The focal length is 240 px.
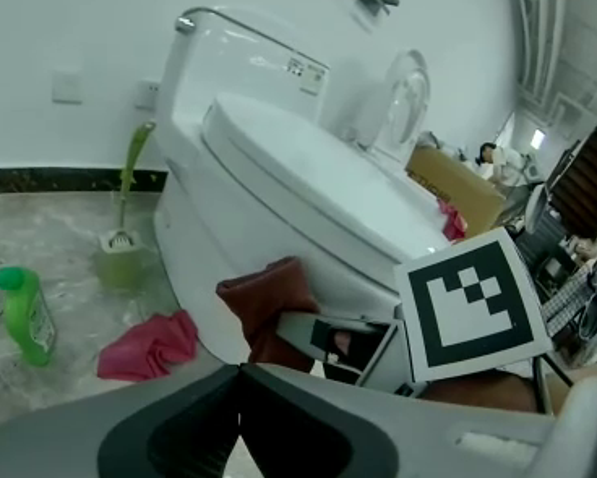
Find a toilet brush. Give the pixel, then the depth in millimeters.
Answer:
(124,250), 448 millimeters

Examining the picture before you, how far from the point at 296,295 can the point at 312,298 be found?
18mm

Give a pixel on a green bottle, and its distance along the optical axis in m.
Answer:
[23, 316], 0.198 m

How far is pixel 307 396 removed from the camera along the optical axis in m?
0.077

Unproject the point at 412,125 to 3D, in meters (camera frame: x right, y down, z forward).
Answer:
(0.600, -0.570, 1.190)

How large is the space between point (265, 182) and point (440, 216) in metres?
0.860

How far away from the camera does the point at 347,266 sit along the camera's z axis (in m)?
0.226

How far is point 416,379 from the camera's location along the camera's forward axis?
0.360ft

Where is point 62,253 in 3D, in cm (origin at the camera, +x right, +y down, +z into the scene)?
(-58.7, 3.7, 44.1)

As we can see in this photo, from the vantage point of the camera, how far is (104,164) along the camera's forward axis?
638mm

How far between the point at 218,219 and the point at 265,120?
0.162 meters

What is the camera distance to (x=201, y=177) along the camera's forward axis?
1.024 feet

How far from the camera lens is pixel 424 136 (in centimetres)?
154.0

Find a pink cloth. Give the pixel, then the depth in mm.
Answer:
(151, 347), 397 mm

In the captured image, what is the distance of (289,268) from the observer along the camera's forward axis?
21.3 cm

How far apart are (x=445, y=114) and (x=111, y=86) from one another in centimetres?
234.5

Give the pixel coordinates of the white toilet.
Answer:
(292, 174)

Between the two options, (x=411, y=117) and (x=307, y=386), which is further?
(x=411, y=117)

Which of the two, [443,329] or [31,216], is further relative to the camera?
[31,216]

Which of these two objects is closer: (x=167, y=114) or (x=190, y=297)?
(x=167, y=114)

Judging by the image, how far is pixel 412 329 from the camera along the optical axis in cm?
12.2
